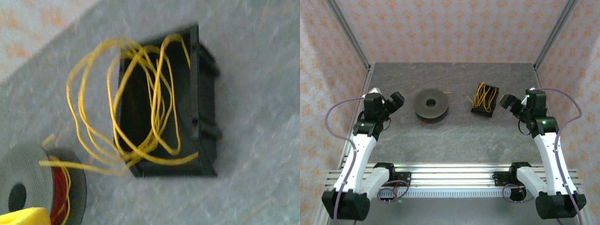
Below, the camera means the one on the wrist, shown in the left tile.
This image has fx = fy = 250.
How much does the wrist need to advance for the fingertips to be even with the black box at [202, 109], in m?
0.197 metres.
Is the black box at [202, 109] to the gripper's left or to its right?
Right.
